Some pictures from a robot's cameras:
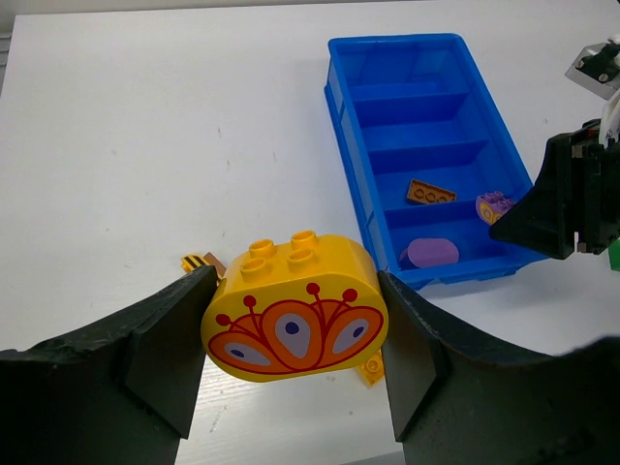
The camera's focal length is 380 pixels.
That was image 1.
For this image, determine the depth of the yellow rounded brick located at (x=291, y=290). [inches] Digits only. 4.7
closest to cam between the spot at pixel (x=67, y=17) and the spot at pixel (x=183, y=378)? spot at pixel (x=183, y=378)
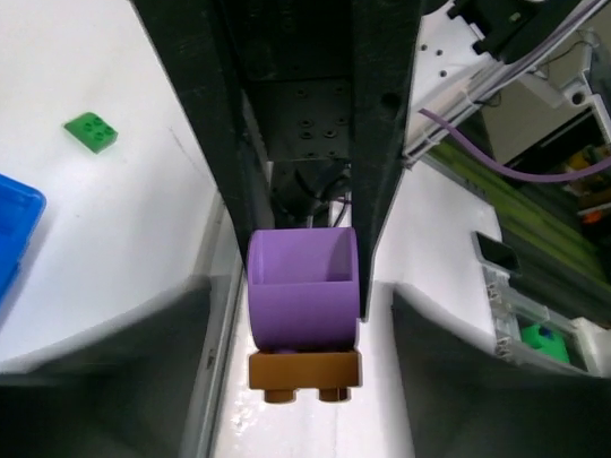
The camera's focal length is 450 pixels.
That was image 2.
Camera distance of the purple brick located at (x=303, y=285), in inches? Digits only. 5.0
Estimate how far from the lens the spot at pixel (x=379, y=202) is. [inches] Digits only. 6.0
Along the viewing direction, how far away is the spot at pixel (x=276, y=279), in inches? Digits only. 5.6
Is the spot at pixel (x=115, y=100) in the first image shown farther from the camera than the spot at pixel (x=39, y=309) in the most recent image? yes
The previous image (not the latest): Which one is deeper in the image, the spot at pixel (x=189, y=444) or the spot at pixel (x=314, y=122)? spot at pixel (x=314, y=122)
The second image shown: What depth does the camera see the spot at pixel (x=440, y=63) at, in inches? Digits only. 18.1
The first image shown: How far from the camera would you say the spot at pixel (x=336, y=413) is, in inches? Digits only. 15.8
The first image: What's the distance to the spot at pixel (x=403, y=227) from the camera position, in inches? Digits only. 19.4
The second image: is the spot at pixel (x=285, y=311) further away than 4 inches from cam yes
